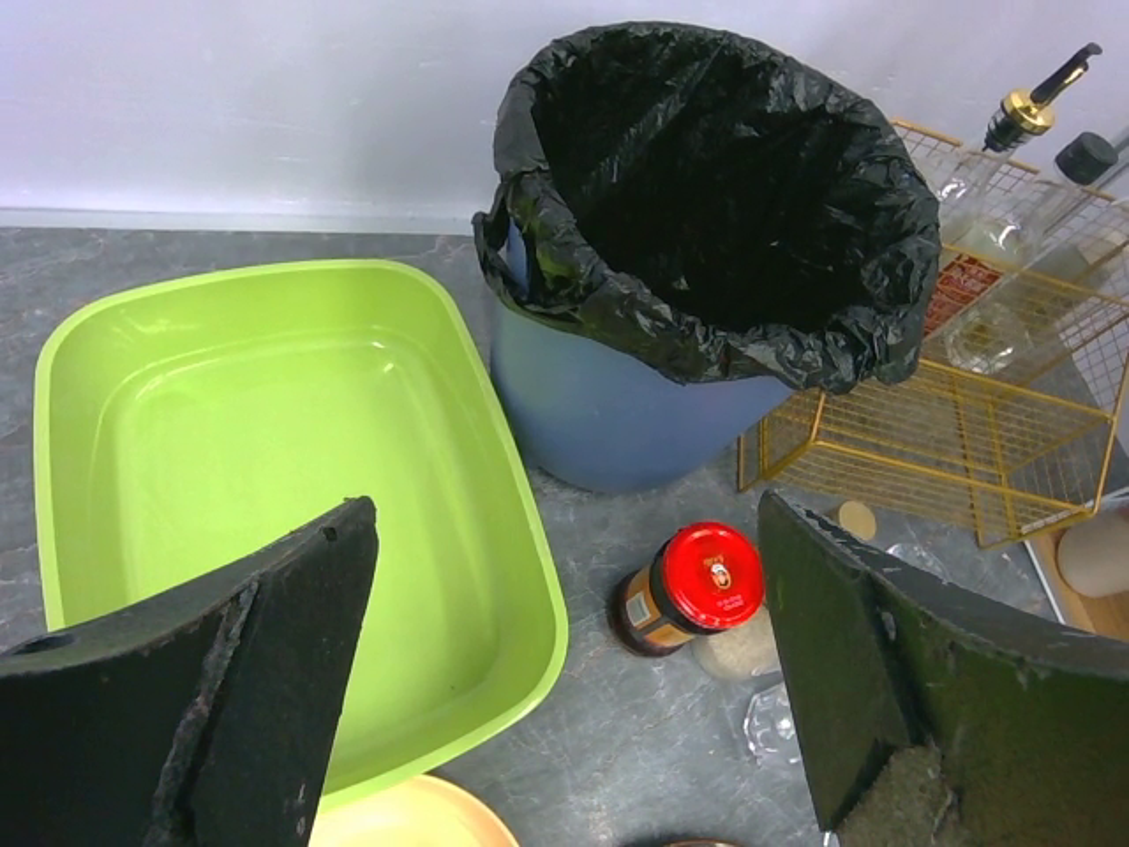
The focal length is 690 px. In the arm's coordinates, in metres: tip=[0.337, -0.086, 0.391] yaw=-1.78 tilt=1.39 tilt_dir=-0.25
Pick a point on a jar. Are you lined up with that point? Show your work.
Jar: at (692, 588)
Going straight down, the gripper lands at: (447, 717)
Gap right in the picture ≈ 0.133 m
Gap up in the picture ≈ 0.063 m
Picture right, in the arm's axes = (cos(yaw), sin(yaw)) = (cos(-1.78), sin(-1.78)) = (-0.208, -0.978)
Picture up, in the arm's axes = (-sin(yaw), cos(yaw)) = (0.978, -0.208)
Move = gap right × picture right + gap up × picture up = 0.133 × (-0.208, -0.978) + 0.063 × (0.978, -0.208) = (0.034, -0.143) m
Target = tip + move = (0.337, -0.086) + (0.034, -0.143) = (0.371, -0.229) m
Distance to move = √(0.034² + (-0.143)²) = 0.147 m
Lined up (within 0.02 m)? 0.147 ≥ 0.02, so no
